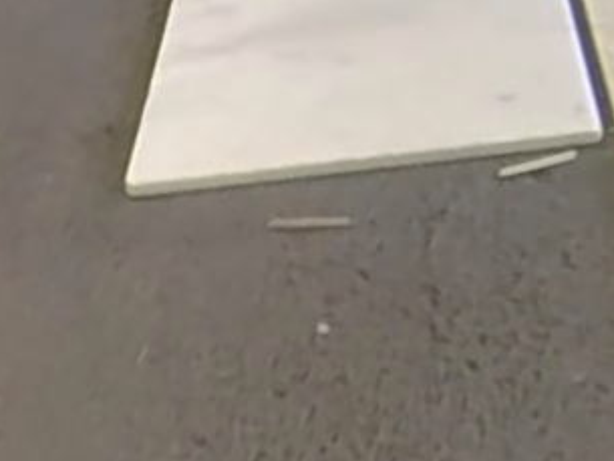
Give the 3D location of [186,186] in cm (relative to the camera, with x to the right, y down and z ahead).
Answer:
(-7.5, -2.8, 85.1)

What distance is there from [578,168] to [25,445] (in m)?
0.357

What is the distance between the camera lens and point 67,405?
2.353 ft

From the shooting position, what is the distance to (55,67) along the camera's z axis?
0.978m

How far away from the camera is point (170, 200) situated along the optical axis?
842 mm

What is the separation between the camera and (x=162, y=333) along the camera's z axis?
74.9cm

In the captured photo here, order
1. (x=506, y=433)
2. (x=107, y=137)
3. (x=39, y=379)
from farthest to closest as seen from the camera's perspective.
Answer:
1. (x=107, y=137)
2. (x=39, y=379)
3. (x=506, y=433)

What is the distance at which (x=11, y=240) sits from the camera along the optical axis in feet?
2.756

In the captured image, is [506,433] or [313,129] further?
[313,129]

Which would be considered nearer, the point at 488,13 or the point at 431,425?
the point at 431,425

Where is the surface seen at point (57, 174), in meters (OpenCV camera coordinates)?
(-0.162, -0.037, 0.893)

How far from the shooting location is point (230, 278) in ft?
2.563

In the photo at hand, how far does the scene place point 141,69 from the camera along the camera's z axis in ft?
3.077

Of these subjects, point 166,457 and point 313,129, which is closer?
point 166,457

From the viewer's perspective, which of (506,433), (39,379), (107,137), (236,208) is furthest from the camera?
(107,137)

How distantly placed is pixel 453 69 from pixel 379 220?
0.139m

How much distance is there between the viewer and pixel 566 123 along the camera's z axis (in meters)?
0.839

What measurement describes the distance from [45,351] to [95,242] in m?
0.094

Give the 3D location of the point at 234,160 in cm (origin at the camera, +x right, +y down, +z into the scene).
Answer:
(-4.6, -4.6, 87.7)

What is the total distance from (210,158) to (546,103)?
8.57 inches

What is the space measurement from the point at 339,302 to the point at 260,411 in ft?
0.281

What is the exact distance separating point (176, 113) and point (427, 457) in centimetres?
35.7

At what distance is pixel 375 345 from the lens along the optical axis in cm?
71.5
